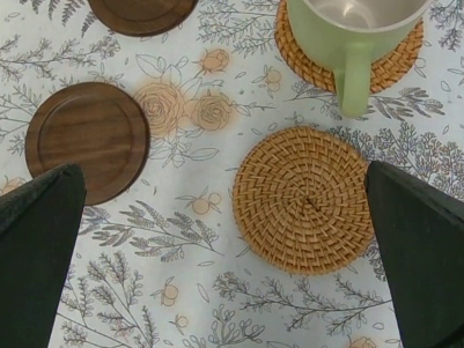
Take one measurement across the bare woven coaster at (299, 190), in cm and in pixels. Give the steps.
Real span ≈ 9.9 cm
Opposite edges: (293, 127), (309, 274)
Span in pixels = √((309 - 293)² + (274 - 127)²) = 148 px
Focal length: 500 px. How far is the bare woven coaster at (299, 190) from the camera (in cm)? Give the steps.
Depth = focal length · real span / span in pixels = 500 · 9.9 / 148 = 33.4 cm
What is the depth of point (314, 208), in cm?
33.6
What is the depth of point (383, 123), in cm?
35.4
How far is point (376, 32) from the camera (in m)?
0.256
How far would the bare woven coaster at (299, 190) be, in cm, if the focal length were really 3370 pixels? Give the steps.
Depth = focal length · real span / span in pixels = 3370 · 9.9 / 148 = 225.4 cm
